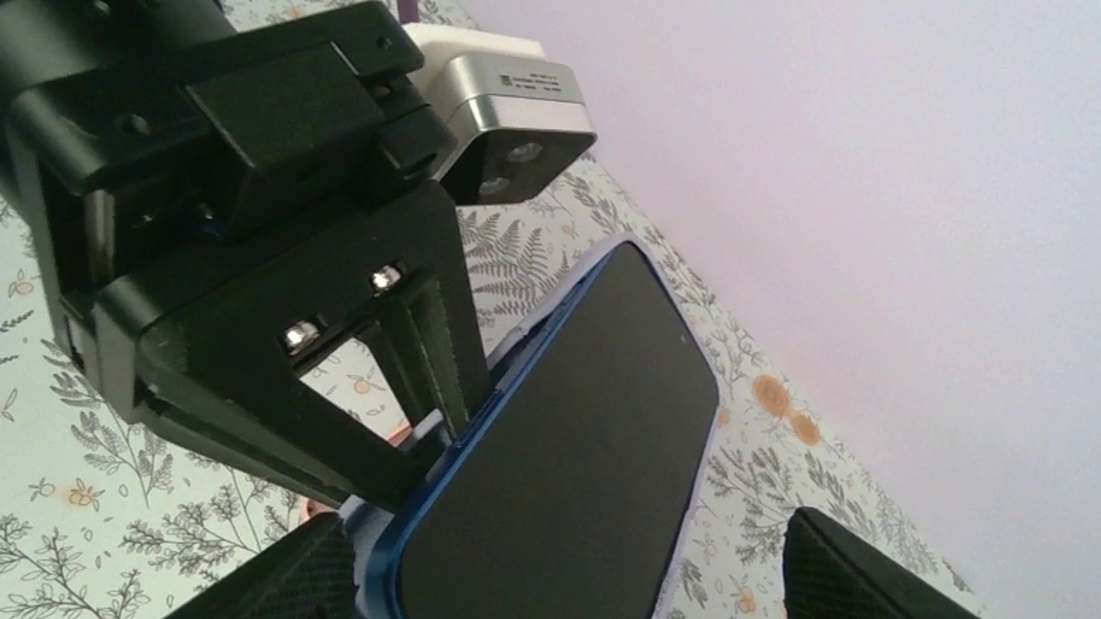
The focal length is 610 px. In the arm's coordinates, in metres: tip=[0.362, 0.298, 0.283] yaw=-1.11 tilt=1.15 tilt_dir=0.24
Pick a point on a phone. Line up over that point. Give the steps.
Phone: at (519, 562)
Where the gripper would land: (514, 591)
Gap right in the picture ≈ 0.001 m
Gap up in the picture ≈ 0.005 m
Picture right, in the arm's axes = (cos(yaw), sin(yaw)) = (cos(-1.11), sin(-1.11)) = (0.445, -0.896)
Picture up, in the arm's axes = (-sin(yaw), cos(yaw)) = (0.896, 0.445)
Move = gap right × picture right + gap up × picture up = 0.001 × (0.445, -0.896) + 0.005 × (0.896, 0.445) = (0.005, 0.001) m
New position = tip + move = (0.362, 0.298) + (0.005, 0.001) = (0.367, 0.299) m
Length of the move = √(0.005² + 0.001²) = 0.005 m
Lined up already (within 0.02 m)? 0.005 < 0.02, so yes
